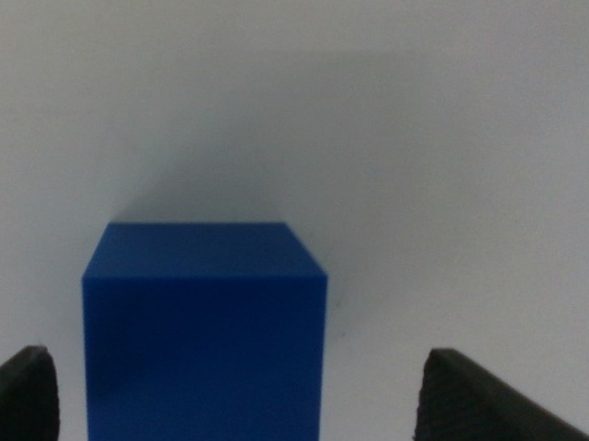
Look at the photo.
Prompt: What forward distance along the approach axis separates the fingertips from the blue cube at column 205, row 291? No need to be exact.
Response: 0.02 m

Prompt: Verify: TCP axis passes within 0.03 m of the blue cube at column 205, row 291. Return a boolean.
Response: true

